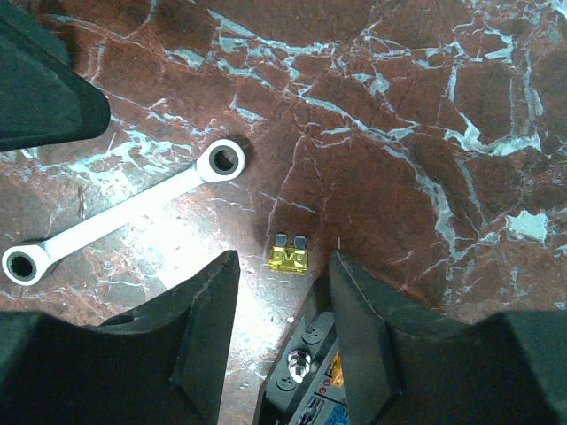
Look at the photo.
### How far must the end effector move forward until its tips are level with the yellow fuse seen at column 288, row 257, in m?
0.011 m.

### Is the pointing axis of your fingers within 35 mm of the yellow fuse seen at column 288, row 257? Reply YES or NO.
YES.

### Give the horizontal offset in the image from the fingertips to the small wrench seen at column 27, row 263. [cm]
12.9 cm to the left.

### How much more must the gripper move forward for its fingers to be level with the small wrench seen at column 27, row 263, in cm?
1.3 cm.

